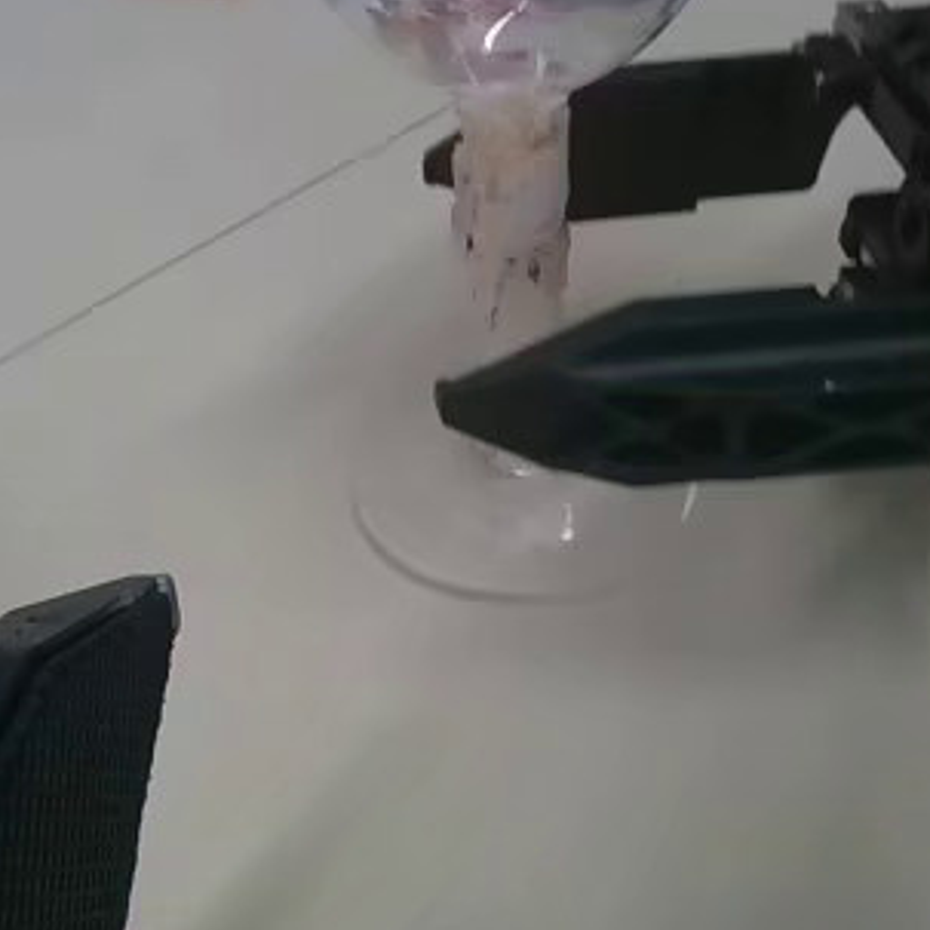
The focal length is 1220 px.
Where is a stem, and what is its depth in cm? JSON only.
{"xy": [507, 213], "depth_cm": 18.7}
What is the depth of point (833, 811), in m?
0.177
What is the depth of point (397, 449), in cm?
24.5
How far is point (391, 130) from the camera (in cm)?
36.0
